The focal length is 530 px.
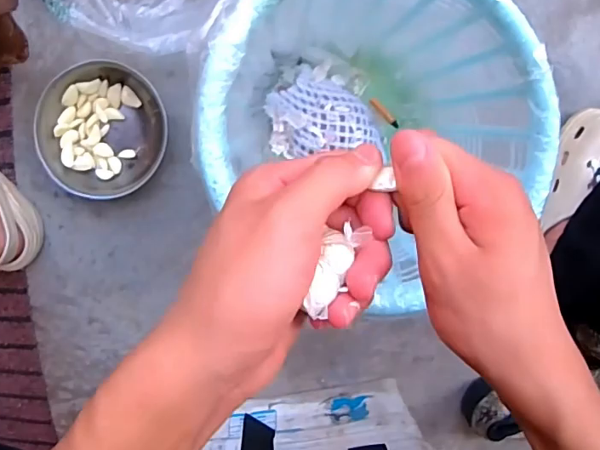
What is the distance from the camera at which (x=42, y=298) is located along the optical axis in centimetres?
55.9

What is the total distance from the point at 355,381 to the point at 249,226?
1.524 ft

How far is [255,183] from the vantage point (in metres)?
0.216

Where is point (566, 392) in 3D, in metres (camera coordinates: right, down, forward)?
(0.115, 0.072, 0.196)

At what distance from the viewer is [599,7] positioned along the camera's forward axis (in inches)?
21.97

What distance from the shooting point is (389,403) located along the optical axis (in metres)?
0.560

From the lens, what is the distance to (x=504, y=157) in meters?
0.386

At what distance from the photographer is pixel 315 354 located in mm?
595

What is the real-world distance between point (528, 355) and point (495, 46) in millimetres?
244

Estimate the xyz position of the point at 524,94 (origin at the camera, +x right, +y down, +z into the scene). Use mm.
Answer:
(164, -92, 346)

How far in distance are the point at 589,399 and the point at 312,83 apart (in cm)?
35.4

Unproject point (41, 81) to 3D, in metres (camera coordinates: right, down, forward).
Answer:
(-0.284, -0.159, 0.514)

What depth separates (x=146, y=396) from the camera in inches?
7.31

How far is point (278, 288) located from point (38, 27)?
485 mm

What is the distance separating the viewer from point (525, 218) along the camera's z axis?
203 mm

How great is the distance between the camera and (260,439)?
1.345 ft
